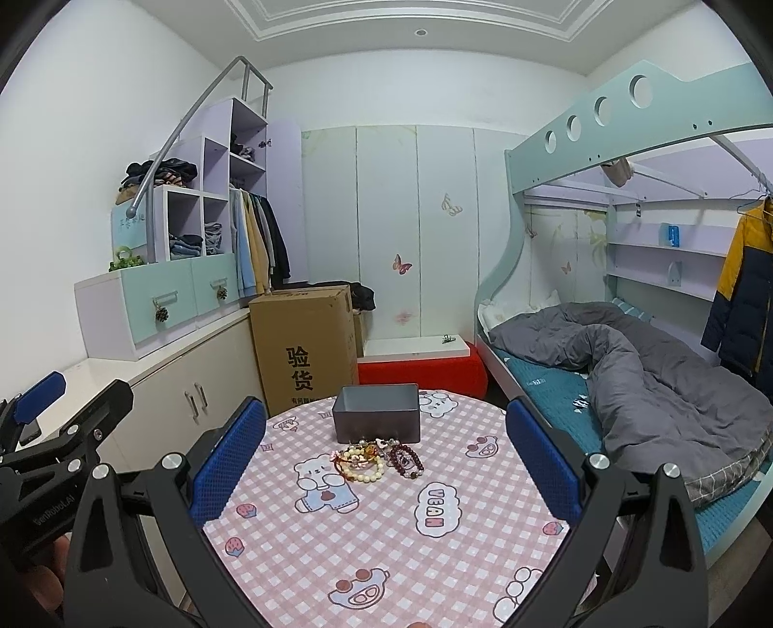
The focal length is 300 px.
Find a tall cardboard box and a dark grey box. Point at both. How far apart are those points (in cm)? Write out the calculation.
Tall cardboard box: pixel (302, 330), depth ≈ 128.6 cm
Dark grey box: pixel (368, 413), depth ≈ 45.8 cm
Gap across the image ≈ 35.3 cm
Depth gap = 128.6 − 45.8 = 82.8 cm
Distance = √(gap across the image² + depth gap²) = √(35.3² + 82.8²) = 90.0 cm
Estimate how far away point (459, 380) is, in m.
1.718
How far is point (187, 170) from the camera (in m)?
0.945
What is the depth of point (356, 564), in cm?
24.2
